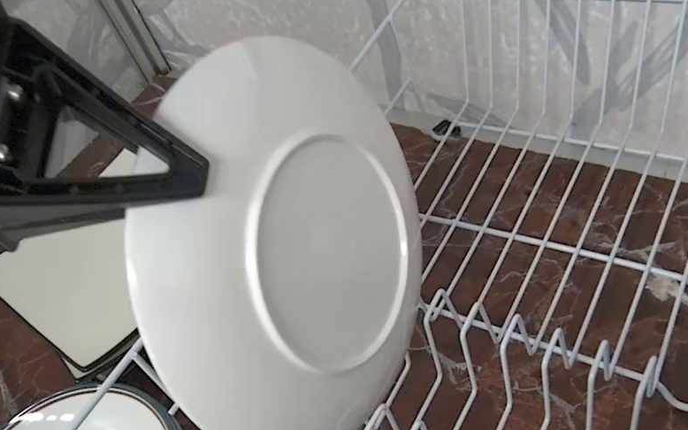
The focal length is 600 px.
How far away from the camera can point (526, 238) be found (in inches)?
18.35

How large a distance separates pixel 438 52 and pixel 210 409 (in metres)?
0.438

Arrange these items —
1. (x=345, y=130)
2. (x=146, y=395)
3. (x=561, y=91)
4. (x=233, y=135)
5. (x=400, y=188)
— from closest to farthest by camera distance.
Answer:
(x=233, y=135), (x=345, y=130), (x=400, y=188), (x=146, y=395), (x=561, y=91)

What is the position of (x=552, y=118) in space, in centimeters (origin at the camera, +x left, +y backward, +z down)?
(-19.7, -56.7, -8.2)

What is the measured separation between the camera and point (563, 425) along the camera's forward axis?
36.9cm

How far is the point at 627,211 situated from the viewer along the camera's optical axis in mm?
474

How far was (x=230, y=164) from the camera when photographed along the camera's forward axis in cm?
27.4

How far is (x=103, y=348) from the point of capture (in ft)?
1.567

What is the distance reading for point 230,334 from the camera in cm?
26.4

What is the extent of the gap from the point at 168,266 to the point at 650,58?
41.2cm

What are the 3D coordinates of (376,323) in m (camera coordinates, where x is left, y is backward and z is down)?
(-0.018, -0.319, 0.056)

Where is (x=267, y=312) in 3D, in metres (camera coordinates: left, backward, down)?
(0.034, -0.272, 0.043)

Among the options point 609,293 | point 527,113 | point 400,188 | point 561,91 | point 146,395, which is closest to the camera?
point 400,188

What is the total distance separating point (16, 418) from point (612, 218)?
0.496 metres

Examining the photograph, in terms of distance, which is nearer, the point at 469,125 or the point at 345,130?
the point at 345,130

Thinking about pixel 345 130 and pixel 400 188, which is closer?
pixel 345 130

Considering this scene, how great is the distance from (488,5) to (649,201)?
0.208 metres

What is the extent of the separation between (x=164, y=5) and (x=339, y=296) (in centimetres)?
62.2

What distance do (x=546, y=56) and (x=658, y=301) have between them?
230 millimetres

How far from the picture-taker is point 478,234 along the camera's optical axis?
490 mm

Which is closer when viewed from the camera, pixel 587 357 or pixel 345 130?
pixel 345 130

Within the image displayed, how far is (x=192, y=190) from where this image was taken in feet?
0.821

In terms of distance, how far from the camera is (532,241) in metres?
0.464
